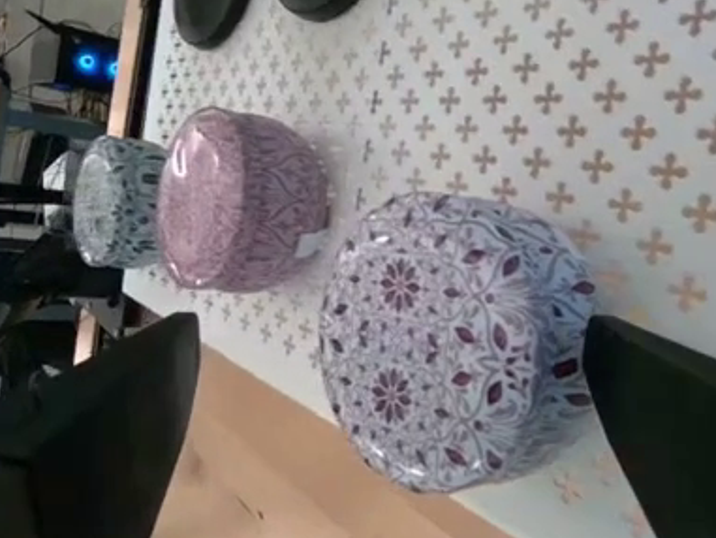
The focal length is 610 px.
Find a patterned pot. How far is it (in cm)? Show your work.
Pixel: (459, 300)
Endpoints: (451, 489), (462, 197)
Span in the image = √((462 − 451)² + (489 − 197)²) = 292 px
Actual span ≈ 5.6 cm
Distance from the camera = focal length × actual span / span in the image = 610 × 5.6 / 292 = 11.7 cm
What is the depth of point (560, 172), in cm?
14.4
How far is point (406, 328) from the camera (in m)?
0.125
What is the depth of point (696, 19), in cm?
12.3
